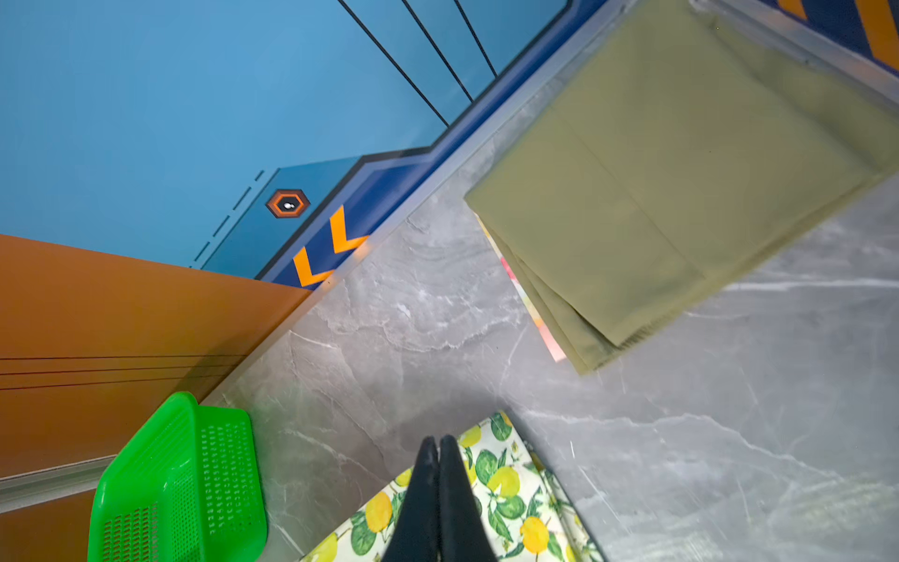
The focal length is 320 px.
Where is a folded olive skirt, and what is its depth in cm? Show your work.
Position in the image: (657, 171)
Edges: (607, 37), (759, 263)
Size in pixels = sqrt((759 - 607)^2 + (263 - 37)^2) = 272 px
Actual size: about 19.0 cm
Depth = focal length * actual size / size in pixels = 320 * 19.0 / 272 = 22.4 cm
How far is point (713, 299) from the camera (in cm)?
23.7
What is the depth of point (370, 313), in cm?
41.8
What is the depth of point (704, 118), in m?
0.208
